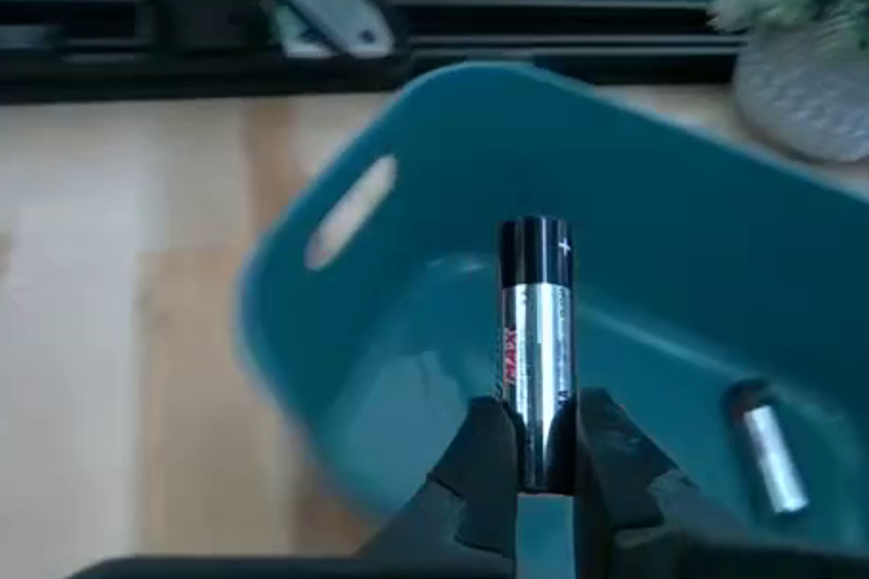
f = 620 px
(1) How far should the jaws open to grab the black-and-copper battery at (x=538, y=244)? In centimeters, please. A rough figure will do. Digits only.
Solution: 1
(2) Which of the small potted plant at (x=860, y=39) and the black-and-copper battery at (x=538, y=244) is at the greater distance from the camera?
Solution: small potted plant
